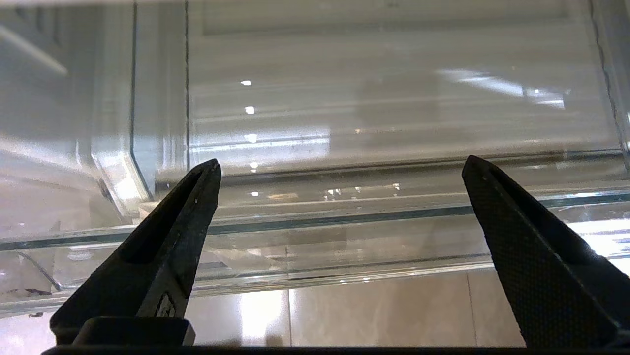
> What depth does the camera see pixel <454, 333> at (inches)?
42.5 inches
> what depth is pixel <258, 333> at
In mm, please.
1055 millimetres
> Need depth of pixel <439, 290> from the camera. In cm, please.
110.2 centimetres
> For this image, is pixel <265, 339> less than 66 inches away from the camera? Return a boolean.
True
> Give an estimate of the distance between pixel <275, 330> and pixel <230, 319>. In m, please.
0.156 metres
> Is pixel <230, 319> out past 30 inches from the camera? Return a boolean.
True
